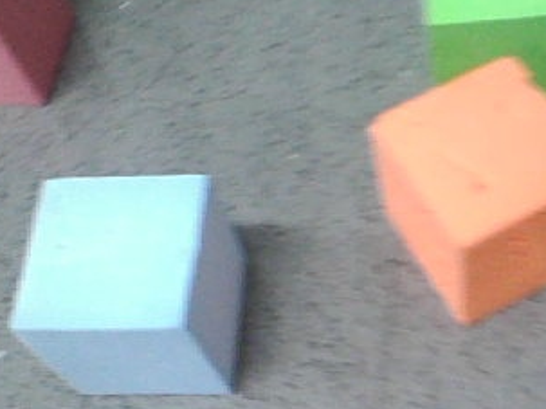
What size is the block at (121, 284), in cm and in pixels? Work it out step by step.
Real size ≈ 8.3 cm
Endpoints: (18, 284), (242, 284)
Size in the image = 242 − 18 = 224 px
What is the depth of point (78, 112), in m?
0.41
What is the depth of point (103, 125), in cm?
41.0
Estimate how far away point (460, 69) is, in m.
0.36
